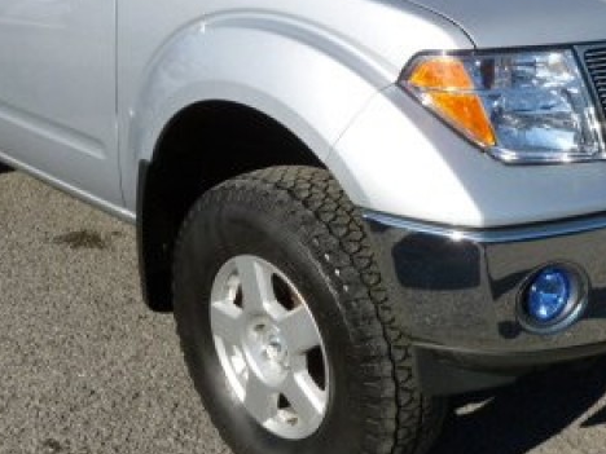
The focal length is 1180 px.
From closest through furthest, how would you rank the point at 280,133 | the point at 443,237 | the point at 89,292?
the point at 443,237
the point at 280,133
the point at 89,292

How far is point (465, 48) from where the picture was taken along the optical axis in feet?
7.92

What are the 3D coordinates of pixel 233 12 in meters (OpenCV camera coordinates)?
(-0.17, -0.53, 2.88)

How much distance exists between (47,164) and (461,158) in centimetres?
187

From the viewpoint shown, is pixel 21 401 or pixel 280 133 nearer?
pixel 280 133

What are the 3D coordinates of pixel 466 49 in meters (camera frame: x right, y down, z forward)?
(0.34, -0.37, 2.41)

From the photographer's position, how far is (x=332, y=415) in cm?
273

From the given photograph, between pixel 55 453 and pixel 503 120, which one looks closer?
pixel 503 120

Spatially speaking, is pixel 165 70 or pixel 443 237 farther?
pixel 165 70

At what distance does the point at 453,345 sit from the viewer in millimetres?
2466

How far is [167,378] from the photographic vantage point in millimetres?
3638

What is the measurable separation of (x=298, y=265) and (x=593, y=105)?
0.72 m

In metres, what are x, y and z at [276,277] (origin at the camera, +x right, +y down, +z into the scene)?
(-0.06, 0.12, 2.86)

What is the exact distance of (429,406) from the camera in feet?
8.59

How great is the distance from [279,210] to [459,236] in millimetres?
471

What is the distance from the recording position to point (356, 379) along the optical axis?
260cm

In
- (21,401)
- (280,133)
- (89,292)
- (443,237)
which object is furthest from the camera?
(89,292)

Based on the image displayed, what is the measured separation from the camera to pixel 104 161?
137 inches

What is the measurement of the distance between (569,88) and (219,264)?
38.5 inches

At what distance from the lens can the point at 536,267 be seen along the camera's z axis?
239 centimetres

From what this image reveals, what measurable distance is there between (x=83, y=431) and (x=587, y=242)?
1600 millimetres

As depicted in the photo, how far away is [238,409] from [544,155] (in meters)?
1.12

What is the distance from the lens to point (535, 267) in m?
2.39
